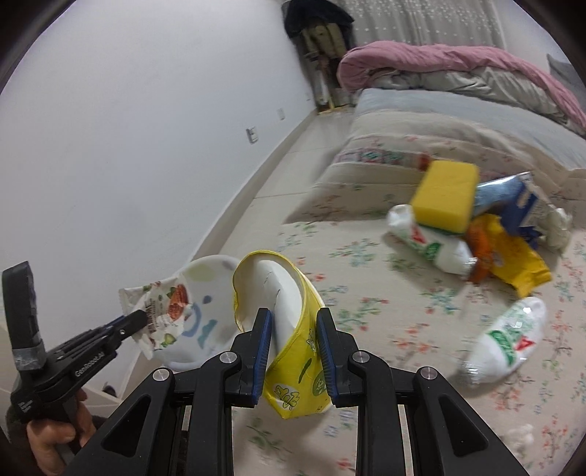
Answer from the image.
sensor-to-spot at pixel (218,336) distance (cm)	44.1
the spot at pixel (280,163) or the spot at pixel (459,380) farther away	spot at pixel (280,163)
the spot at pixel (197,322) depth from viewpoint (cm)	39.6
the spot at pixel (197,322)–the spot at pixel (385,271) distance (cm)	34.7
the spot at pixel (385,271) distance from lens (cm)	22.9
